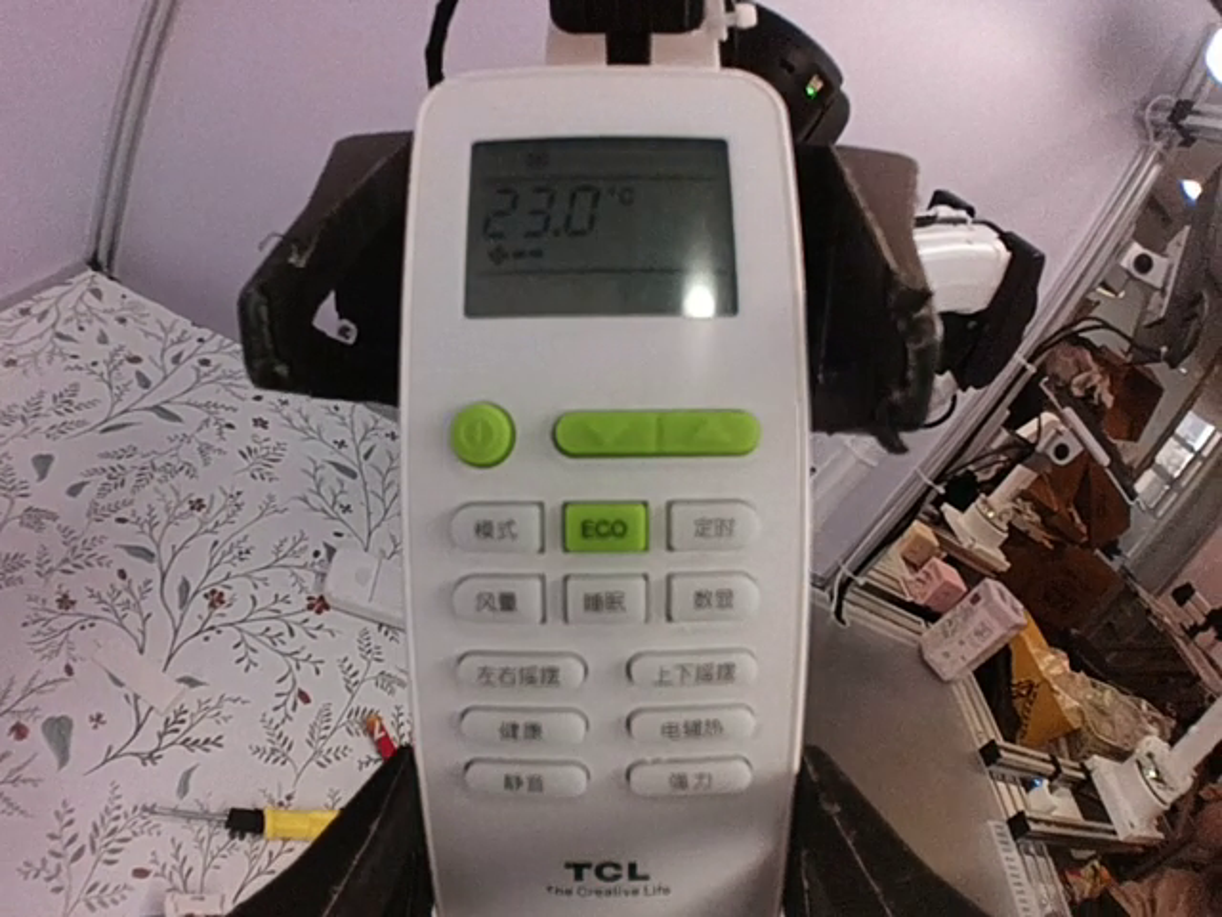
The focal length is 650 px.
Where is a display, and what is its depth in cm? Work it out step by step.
Pixel: (583, 224)
Edges: (469, 226), (732, 228)
Apparent size = sqrt((732 - 469)^2 + (228 - 226)^2) = 263 px
Actual size: about 3.6 cm
Depth = focal length * actual size / apparent size = 650 * 3.6 / 263 = 8.9 cm
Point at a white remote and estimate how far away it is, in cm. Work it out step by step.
Pixel: (604, 390)
Edges: (404, 494), (805, 490)
Apparent size = sqrt((805 - 404)^2 + (494 - 490)^2) = 401 px
Actual size: about 5.3 cm
Depth = focal length * actual size / apparent size = 650 * 5.3 / 401 = 8.6 cm
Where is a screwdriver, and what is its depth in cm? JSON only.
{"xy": [270, 822], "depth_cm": 27.3}
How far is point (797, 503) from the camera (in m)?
0.08
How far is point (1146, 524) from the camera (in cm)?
353.5
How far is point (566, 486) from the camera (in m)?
0.08
